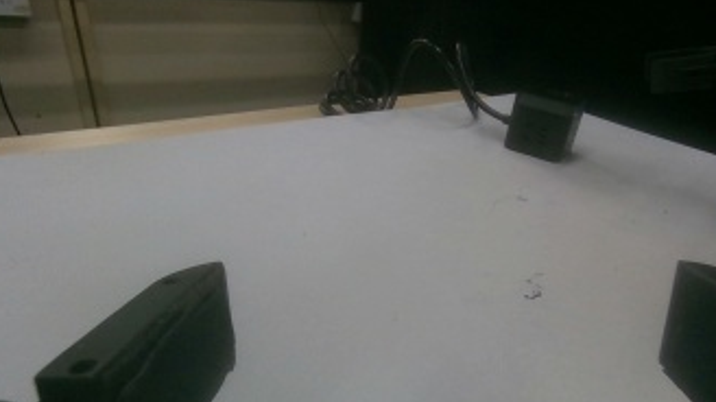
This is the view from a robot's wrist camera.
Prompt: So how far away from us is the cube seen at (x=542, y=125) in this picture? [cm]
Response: approx. 45.1 centimetres

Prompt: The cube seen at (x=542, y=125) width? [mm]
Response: approx. 64 millimetres

